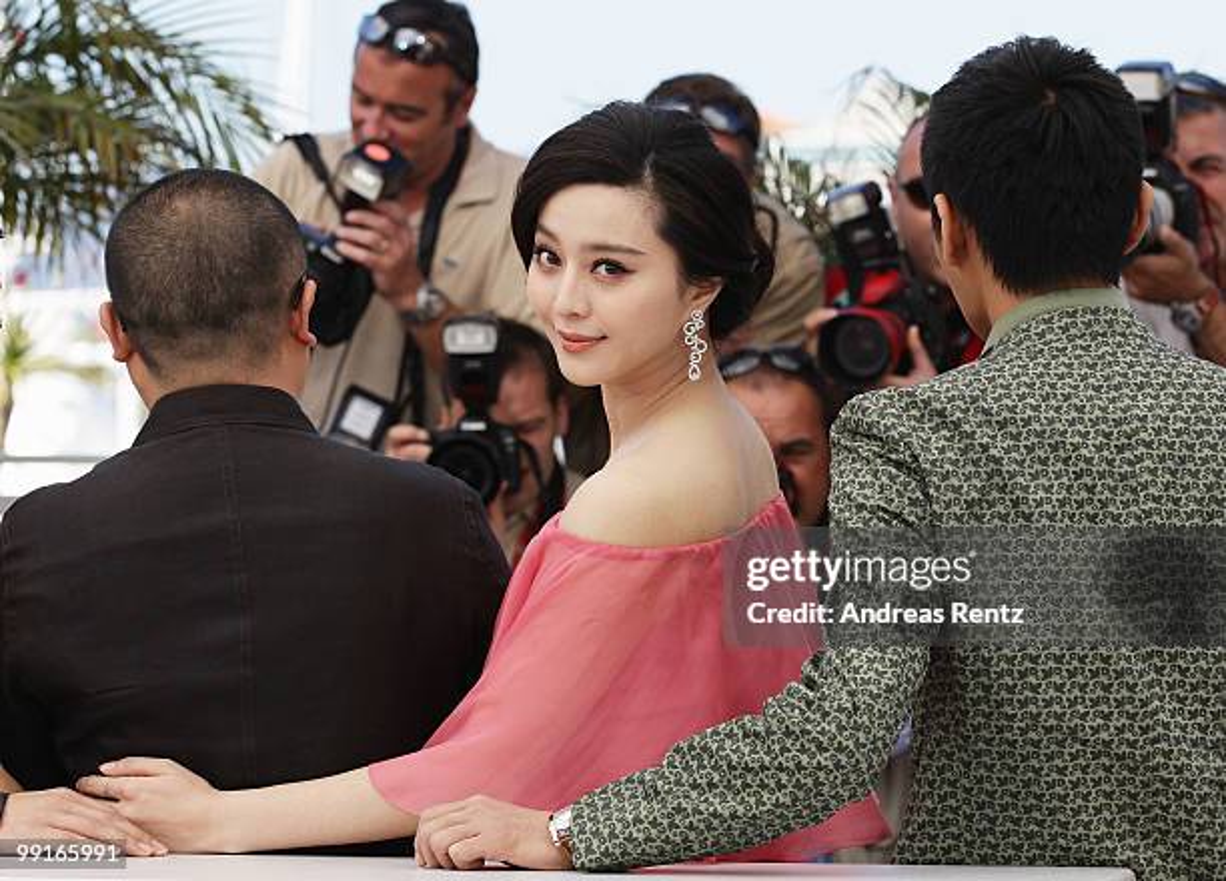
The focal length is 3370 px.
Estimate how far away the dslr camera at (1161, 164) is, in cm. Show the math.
Endpoints: (1131, 61), (1157, 252)
True size ≈ 34.8 cm
Apparent size = √((1157 - 1131)² + (252 - 61)²) = 193 px
Distance = focal length × true size / apparent size = 3370 × 34.8 / 193 = 607.6 cm
